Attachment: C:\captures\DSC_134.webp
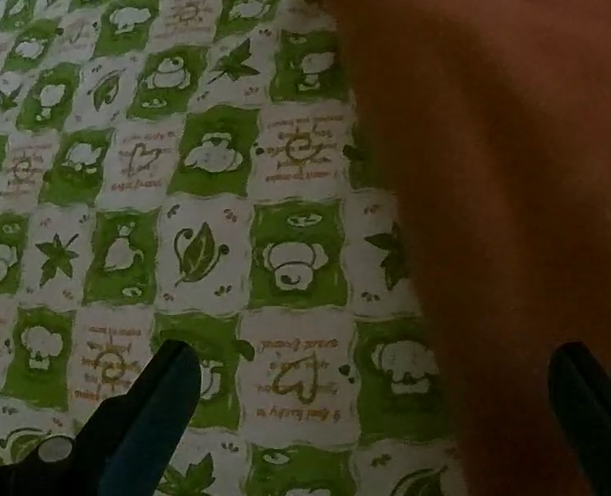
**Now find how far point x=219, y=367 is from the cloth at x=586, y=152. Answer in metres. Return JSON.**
{"value_m": 0.152}

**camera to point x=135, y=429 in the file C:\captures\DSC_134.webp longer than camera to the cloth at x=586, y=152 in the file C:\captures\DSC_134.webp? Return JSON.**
{"value": false}

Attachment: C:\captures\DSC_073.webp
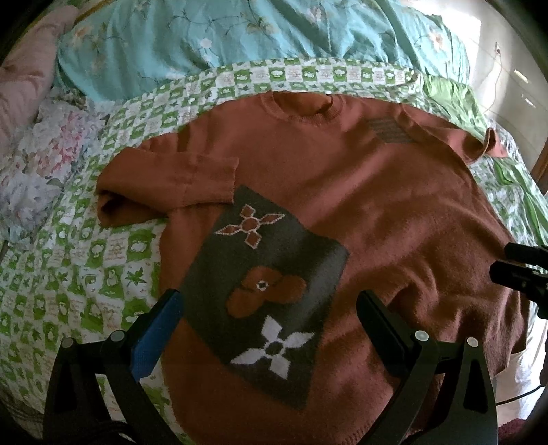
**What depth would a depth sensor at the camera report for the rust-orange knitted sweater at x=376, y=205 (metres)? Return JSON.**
{"value_m": 0.234}

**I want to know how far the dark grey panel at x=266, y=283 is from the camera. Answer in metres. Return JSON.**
{"value_m": 0.188}

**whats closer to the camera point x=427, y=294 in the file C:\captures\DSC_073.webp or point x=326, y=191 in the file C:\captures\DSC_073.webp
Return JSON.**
{"value": "point x=427, y=294 in the file C:\\captures\\DSC_073.webp"}

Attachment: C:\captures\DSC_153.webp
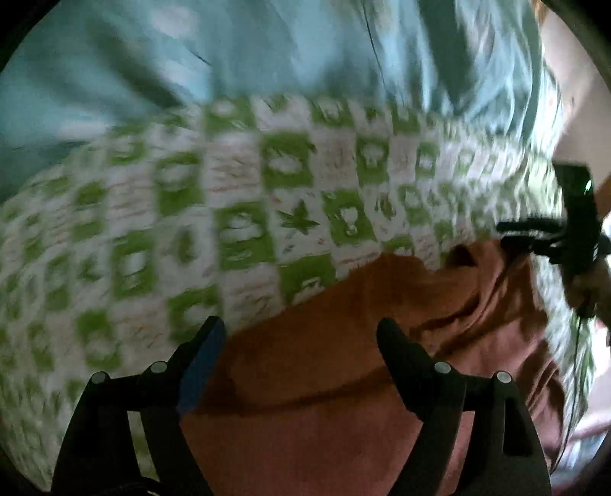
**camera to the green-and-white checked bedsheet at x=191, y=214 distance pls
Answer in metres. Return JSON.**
{"value_m": 0.140}

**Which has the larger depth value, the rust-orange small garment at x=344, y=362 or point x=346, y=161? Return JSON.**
{"value": "point x=346, y=161"}

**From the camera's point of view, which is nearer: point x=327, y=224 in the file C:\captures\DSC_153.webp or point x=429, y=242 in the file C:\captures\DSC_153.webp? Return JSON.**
{"value": "point x=327, y=224 in the file C:\\captures\\DSC_153.webp"}

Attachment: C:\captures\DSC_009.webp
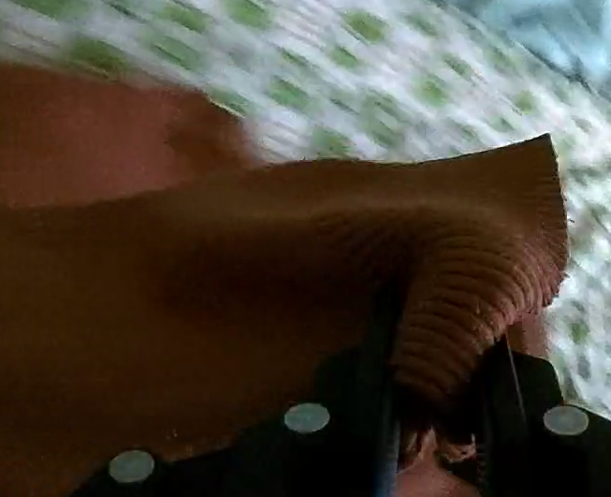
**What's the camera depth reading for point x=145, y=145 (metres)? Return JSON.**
{"value_m": 0.286}

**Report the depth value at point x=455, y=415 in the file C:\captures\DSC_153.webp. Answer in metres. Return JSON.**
{"value_m": 0.045}

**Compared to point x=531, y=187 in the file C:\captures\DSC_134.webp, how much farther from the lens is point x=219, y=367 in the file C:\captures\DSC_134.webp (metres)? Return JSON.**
{"value_m": 0.043}

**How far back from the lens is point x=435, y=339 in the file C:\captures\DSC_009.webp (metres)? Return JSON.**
{"value_m": 0.099}

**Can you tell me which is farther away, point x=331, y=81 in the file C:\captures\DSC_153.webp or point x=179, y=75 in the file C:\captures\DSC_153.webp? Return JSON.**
{"value": "point x=331, y=81 in the file C:\\captures\\DSC_153.webp"}

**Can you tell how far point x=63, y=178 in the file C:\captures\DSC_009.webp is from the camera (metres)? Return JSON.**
{"value_m": 0.255}

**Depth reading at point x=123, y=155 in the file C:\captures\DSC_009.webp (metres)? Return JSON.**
{"value_m": 0.278}

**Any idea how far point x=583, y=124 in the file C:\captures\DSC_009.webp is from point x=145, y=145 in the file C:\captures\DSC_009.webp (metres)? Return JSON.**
{"value_m": 0.387}

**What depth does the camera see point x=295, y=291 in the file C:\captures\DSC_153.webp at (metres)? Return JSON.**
{"value_m": 0.155}

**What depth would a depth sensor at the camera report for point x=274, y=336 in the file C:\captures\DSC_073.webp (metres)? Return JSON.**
{"value_m": 0.161}

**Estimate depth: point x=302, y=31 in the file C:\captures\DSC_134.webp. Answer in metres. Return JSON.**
{"value_m": 0.238}

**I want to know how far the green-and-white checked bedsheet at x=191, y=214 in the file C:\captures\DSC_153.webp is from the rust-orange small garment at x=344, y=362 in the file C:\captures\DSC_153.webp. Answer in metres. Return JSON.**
{"value_m": 0.141}

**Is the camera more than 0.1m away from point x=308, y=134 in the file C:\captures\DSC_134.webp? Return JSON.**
{"value": true}

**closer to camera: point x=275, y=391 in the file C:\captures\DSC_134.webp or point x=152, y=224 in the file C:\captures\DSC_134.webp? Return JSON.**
{"value": "point x=275, y=391 in the file C:\\captures\\DSC_134.webp"}

